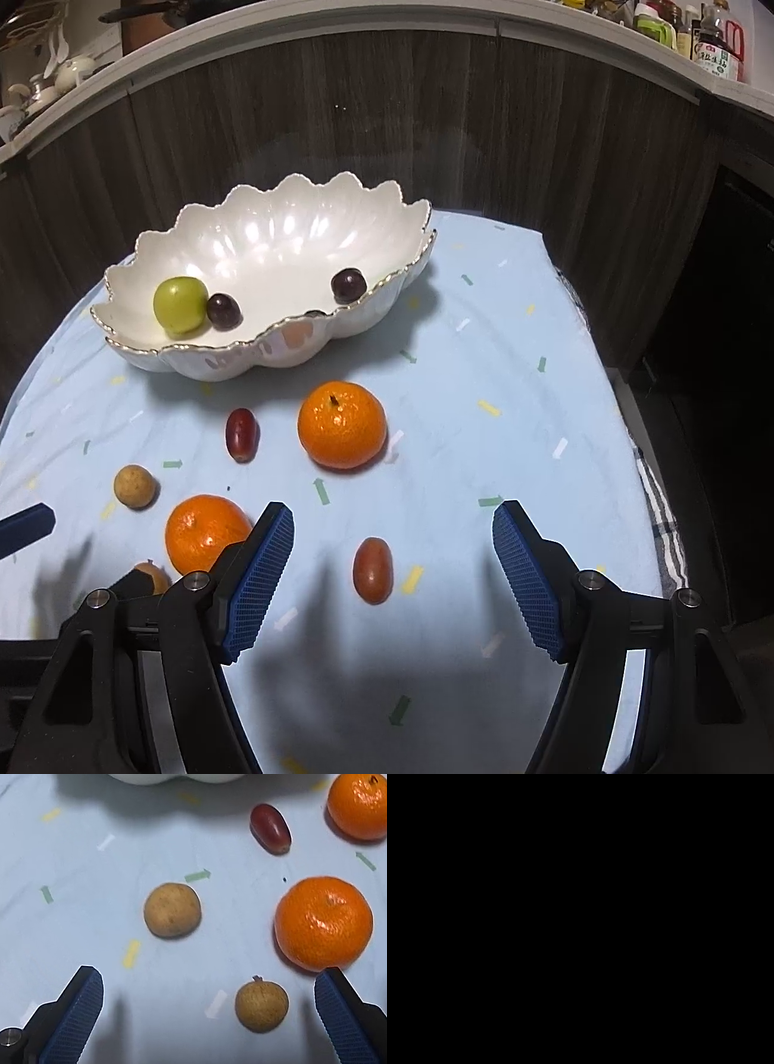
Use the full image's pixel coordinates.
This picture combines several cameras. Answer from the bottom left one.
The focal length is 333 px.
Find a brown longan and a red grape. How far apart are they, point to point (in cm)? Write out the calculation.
Brown longan: at (173, 909), depth ≈ 15.3 cm
Red grape: at (270, 828), depth ≈ 18.7 cm
Difference in the image plane ≈ 6.8 cm
Depth difference = 18.7 - 15.3 = 3.4 cm
Distance = sqrt(difference in the image plane^2 + depth difference^2) = sqrt(6.8^2 + 3.4^2) = 7.6 cm
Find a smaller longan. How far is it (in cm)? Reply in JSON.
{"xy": [261, 1005], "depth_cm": 12.9}
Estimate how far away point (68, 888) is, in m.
0.181
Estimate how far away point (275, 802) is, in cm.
21.3
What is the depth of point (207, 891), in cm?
17.9
